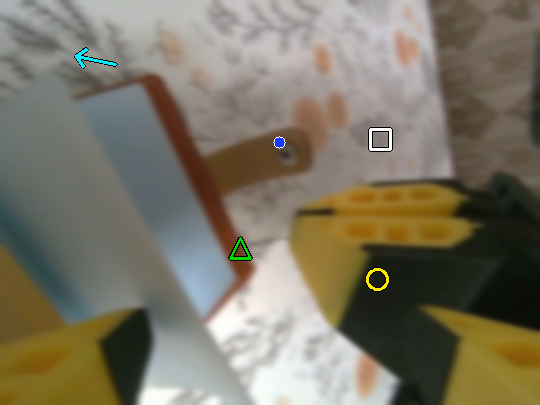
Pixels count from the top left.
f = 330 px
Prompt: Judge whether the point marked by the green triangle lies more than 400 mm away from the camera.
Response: no

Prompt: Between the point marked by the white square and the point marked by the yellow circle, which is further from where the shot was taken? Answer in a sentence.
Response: Out of the point marked by the yellow circle and the point marked by the white square, the one further from the camera is the point marked by the white square.

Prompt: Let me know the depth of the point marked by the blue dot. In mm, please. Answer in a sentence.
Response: The estimated depth of the point marked by the blue dot from the camera is 138 mm.

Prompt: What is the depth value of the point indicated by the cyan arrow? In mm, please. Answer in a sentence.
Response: The depth of the point indicated by the cyan arrow is 117 mm.

